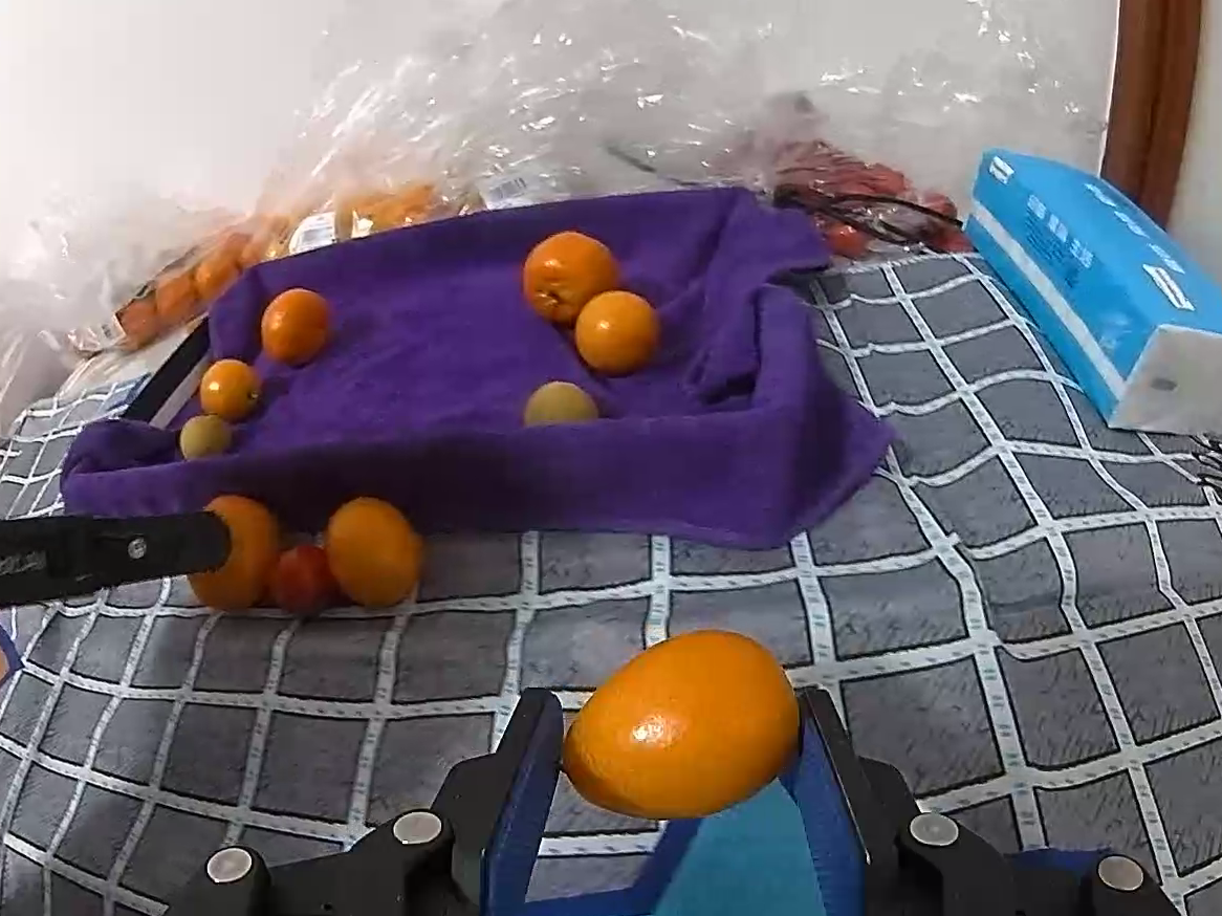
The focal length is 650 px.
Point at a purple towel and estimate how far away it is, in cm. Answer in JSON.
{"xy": [729, 441], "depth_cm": 18.1}
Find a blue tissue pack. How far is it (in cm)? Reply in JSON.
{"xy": [1155, 342], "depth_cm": 17.6}
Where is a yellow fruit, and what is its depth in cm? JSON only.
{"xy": [690, 729], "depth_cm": 10.0}
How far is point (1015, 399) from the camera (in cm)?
21.7
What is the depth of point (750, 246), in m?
0.27
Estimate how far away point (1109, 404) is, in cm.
20.7
